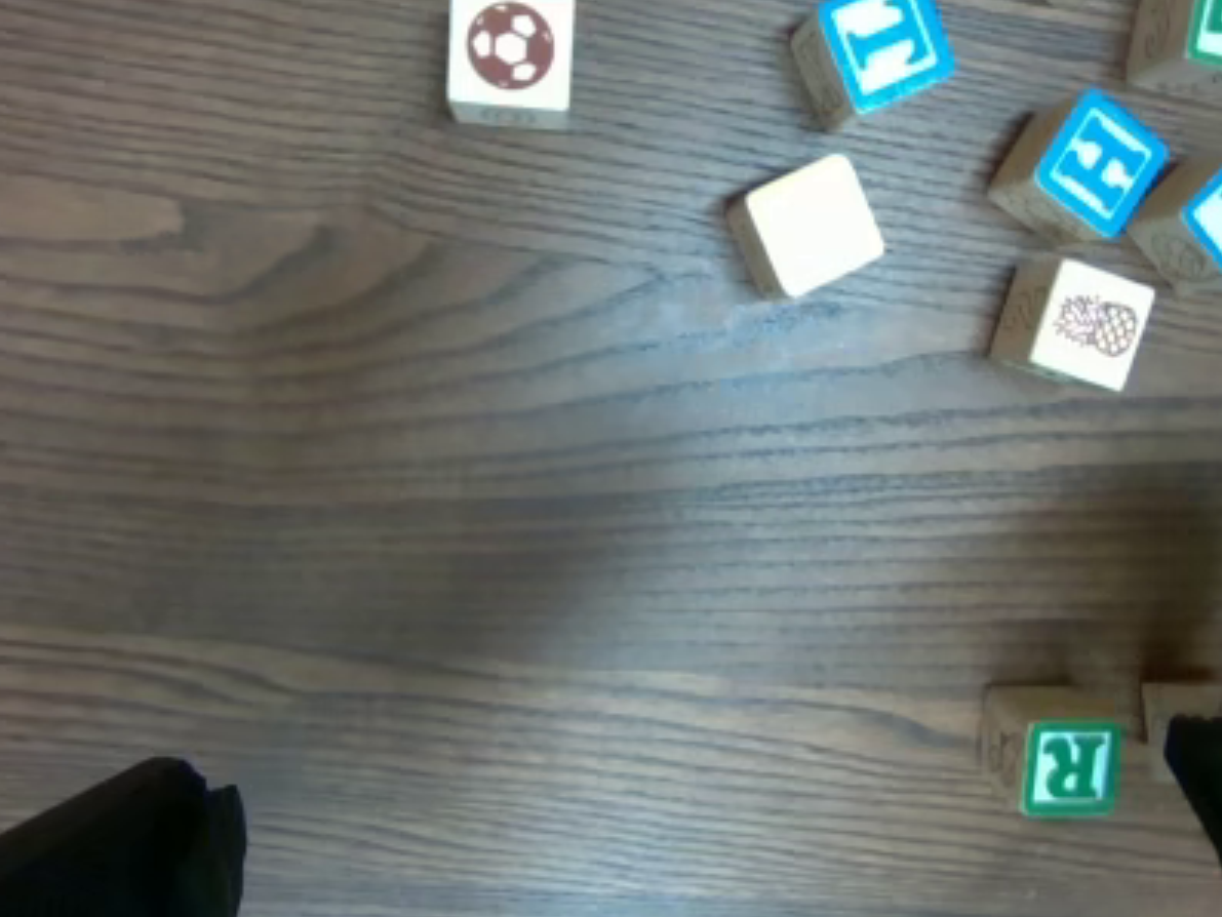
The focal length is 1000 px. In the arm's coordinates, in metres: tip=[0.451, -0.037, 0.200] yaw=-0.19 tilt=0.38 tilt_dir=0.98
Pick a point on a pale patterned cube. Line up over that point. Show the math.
Pale patterned cube: at (506, 20)
Spot straight below the gripper: (588, 507)
Error right in the image ≈ -0.021 m
Error up in the image ≈ 0.127 m
Image right, in the arm's axes = (cos(yaw), sin(yaw)) = (cos(-0.19), sin(-0.19)) = (0.982, -0.189)
Image up, in the arm's axes = (-sin(yaw), cos(yaw)) = (0.189, 0.982)
Move = error right × image right + error up × image up = -0.021 × (0.982, -0.189) + 0.127 × (0.189, 0.982) = (0.003, 0.129) m
Goal = tip + move = (0.451, -0.037) + (0.003, 0.129) = (0.454, 0.092) m
Distance to move = √(0.003² + 0.129²) = 0.129 m
Lined up to begin with (within 0.02 m)? 0.129 ≥ 0.02, so no
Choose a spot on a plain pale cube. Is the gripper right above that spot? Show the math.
Plain pale cube: at (801, 220)
Spot straight below the gripper: (588, 507)
Error right in the image ≈ 0.055 m
Error up in the image ≈ 0.081 m
Image right, in the arm's axes = (cos(yaw), sin(yaw)) = (cos(-0.19), sin(-0.19)) = (0.982, -0.189)
Image up, in the arm's axes = (-sin(yaw), cos(yaw)) = (0.189, 0.982)
Move = error right × image right + error up × image up = 0.055 × (0.982, -0.189) + 0.081 × (0.189, 0.982) = (0.069, 0.069) m
Goal = tip + move = (0.451, -0.037) + (0.069, 0.069) = (0.520, 0.032) m
Distance to move = √(0.069² + 0.069²) = 0.098 m
Lined up (within 0.02 m)? 0.098 ≥ 0.02, so no
